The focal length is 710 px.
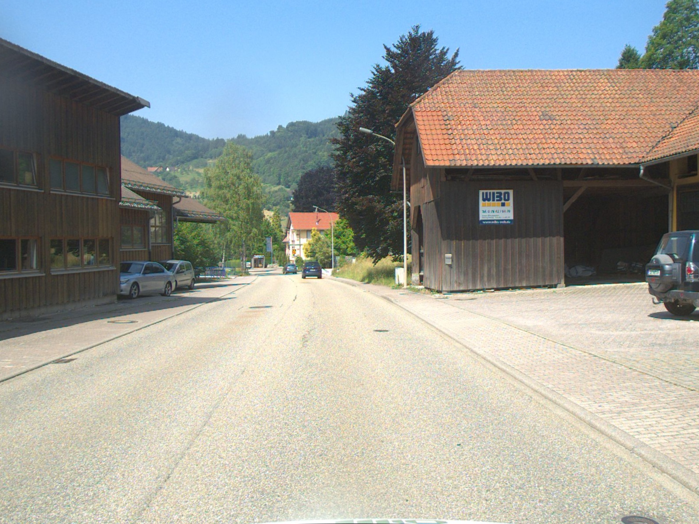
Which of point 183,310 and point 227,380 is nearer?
point 227,380

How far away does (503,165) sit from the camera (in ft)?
82.7

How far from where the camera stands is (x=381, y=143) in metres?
41.8

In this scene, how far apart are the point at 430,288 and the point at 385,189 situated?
13.1 meters

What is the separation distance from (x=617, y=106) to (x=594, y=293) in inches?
354

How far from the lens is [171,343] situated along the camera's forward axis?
13668 millimetres

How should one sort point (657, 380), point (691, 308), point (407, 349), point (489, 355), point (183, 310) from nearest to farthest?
1. point (657, 380)
2. point (489, 355)
3. point (407, 349)
4. point (691, 308)
5. point (183, 310)

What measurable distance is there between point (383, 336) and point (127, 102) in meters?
15.6

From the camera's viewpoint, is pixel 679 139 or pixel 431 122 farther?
pixel 431 122

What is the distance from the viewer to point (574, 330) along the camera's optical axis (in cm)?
1394

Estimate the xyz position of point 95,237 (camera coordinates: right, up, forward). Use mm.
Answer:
(-8792, 816, 24408)

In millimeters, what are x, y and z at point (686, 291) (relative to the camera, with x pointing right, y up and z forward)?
(7058, -585, 14757)

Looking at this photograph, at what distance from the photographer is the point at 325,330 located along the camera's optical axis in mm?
15311

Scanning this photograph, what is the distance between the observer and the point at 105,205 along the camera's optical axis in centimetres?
2516

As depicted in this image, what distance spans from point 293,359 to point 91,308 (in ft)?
50.5

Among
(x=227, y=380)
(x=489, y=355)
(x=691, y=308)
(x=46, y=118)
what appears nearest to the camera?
(x=227, y=380)

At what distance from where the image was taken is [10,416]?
7.38 metres

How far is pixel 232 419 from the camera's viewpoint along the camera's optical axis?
6.75 m

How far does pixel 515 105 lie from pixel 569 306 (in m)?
11.5

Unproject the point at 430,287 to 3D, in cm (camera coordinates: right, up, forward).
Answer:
(341, -101, 2953)

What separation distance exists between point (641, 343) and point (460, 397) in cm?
522

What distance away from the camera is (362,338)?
13843 mm

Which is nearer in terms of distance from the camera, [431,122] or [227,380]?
[227,380]
